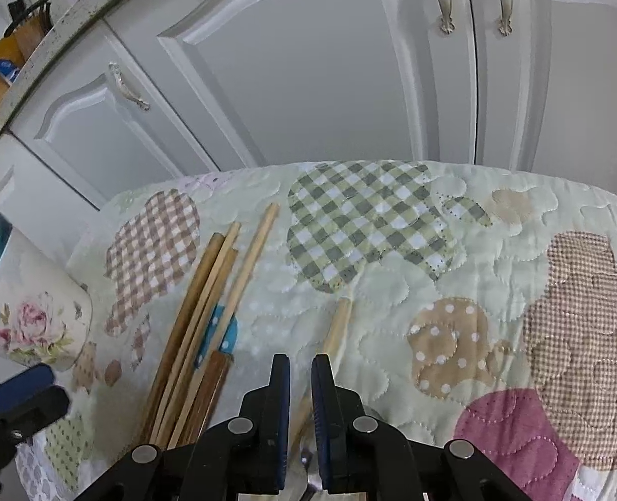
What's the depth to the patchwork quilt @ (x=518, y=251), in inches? 5.6 inches
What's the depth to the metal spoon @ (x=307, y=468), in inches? 4.7 inches
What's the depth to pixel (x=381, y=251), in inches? 6.8 inches
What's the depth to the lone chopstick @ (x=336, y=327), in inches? 6.1 inches
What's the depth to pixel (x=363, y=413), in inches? 3.2 inches
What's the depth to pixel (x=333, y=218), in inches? 7.6 inches
